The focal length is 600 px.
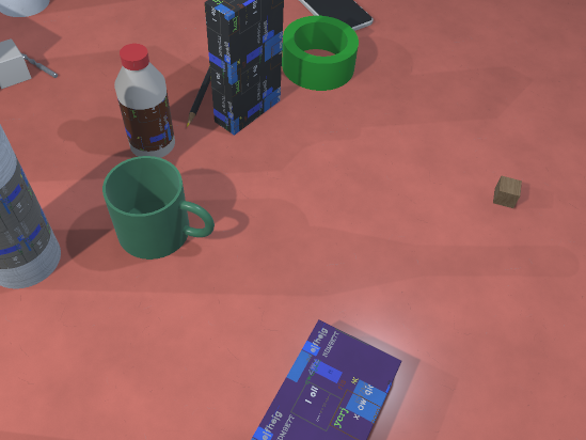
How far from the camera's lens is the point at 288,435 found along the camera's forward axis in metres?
0.533

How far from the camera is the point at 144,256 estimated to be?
0.670 metres

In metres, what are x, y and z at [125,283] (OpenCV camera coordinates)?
(-0.181, 0.069, 0.655)

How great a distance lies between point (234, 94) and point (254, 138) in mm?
74

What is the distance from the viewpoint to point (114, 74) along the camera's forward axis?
848 mm

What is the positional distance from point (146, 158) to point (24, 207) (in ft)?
0.448

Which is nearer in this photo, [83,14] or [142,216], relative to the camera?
[142,216]

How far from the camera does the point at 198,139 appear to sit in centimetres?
78.3

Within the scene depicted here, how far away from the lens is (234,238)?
0.695 metres

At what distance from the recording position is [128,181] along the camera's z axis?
2.203 feet

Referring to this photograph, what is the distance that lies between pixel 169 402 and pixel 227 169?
0.298 m

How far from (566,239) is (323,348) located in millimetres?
343

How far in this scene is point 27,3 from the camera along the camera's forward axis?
0.898 metres

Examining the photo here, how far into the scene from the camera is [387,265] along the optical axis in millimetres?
683

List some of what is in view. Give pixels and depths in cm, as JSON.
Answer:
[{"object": "mug", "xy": [149, 194], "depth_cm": 70.5}, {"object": "pencil", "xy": [200, 97], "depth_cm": 81.6}, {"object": "box", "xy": [246, 49], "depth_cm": 70.1}, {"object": "phone", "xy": [328, 0], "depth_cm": 96.2}]

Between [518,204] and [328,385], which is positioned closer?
[328,385]

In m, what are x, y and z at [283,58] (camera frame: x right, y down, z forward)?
(-0.014, -0.230, 0.853)
